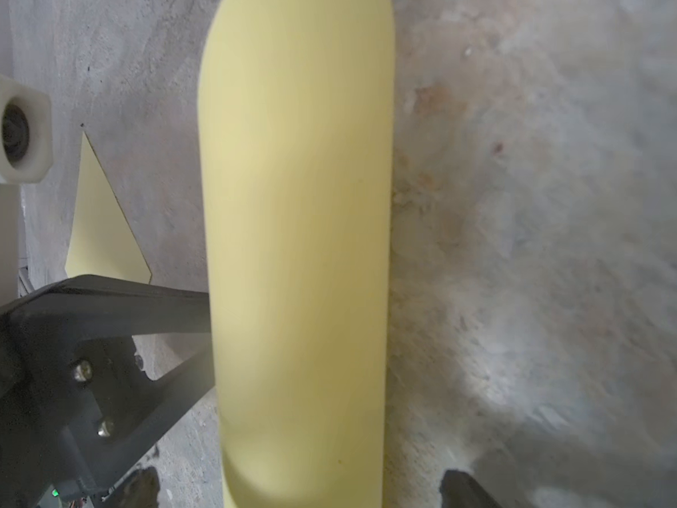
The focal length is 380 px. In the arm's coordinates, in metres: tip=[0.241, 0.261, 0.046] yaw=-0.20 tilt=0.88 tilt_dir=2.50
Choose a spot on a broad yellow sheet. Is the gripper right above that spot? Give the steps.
Broad yellow sheet: at (117, 255)
Spot straight below the gripper: (386, 431)
Error right in the picture ≈ -0.229 m
Error up in the picture ≈ 0.034 m
Picture right, in the arm's axes = (cos(yaw), sin(yaw)) = (cos(-0.20), sin(-0.20)) = (0.980, -0.199)
Picture up, in the arm's axes = (-sin(yaw), cos(yaw)) = (0.199, 0.980)
Move = error right * picture right + error up * picture up = -0.229 * (0.980, -0.199) + 0.034 * (0.199, 0.980) = (-0.218, 0.079) m
Goal = tip + move = (0.241, 0.261) + (-0.218, 0.079) = (0.023, 0.340) m
Distance to move = sqrt((-0.218)^2 + 0.079^2) = 0.232 m
Lined up (within 0.02 m)? 0.232 >= 0.02, so no
